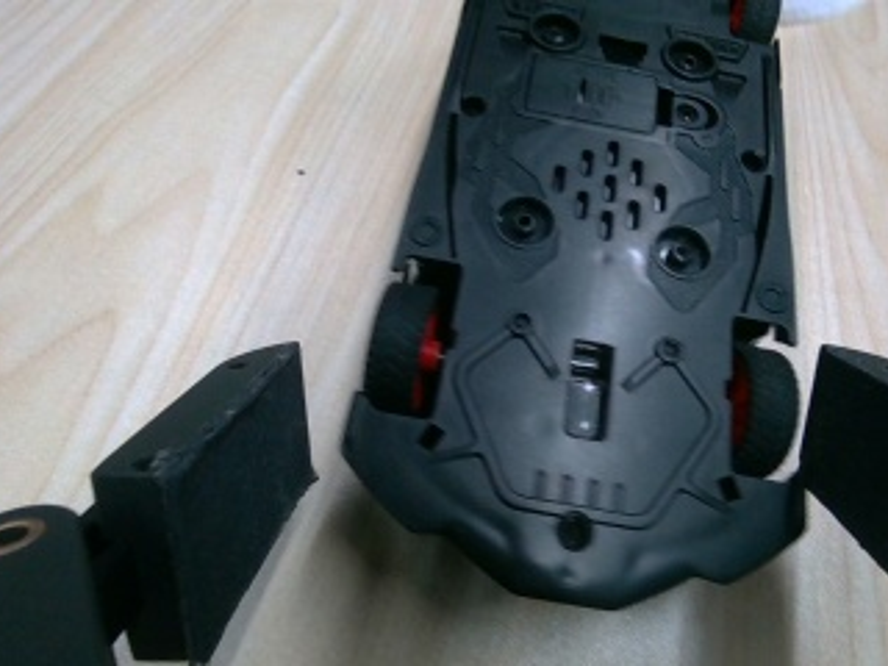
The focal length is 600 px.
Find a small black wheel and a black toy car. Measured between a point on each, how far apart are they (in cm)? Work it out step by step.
Small black wheel: pixel (764, 395), depth ~ 8.5 cm
Black toy car: pixel (573, 423), depth ~ 8.0 cm
Difference in the image plane ~ 2.8 cm
Depth difference = 8.5 - 8.0 = 0.5 cm
Distance = sqrt(difference in the image plane**2 + depth difference**2) = sqrt(2.8**2 + 0.5**2) = 2.8 cm
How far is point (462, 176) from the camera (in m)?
0.095
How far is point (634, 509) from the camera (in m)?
0.075
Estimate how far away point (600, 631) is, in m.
0.099
